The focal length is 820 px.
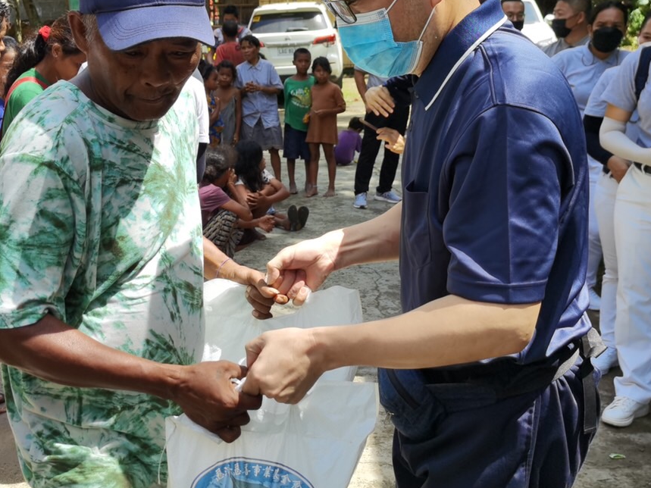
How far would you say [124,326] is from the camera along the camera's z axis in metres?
1.60

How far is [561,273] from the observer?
1.62 metres

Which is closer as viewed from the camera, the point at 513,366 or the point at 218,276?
the point at 513,366

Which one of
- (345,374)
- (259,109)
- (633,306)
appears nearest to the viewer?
(345,374)

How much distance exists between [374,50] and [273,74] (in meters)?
8.00

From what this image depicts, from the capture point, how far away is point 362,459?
3725mm

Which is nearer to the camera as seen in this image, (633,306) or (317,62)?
(633,306)

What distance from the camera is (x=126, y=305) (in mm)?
1602

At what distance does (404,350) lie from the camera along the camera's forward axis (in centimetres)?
144

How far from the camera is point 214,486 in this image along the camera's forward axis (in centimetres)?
158

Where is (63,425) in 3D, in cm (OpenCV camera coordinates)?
(-53, 37, 160)

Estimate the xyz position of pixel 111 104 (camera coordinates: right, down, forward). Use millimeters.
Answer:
(-420, -274, 1579)

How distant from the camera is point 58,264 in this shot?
146 cm

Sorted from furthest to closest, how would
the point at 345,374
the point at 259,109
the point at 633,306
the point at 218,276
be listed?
the point at 259,109 > the point at 633,306 > the point at 218,276 > the point at 345,374

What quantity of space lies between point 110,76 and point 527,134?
2.55 ft

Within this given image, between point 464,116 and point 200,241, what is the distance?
0.67 meters

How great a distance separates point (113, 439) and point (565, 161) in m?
1.02

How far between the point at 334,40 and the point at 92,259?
43.1ft

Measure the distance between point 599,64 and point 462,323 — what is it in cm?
441

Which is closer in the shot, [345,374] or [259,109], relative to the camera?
[345,374]

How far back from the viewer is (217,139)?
8.66m

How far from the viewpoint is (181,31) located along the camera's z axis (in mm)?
1494

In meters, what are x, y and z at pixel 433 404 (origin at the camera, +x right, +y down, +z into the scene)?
(0.22, 0.33, 1.67)
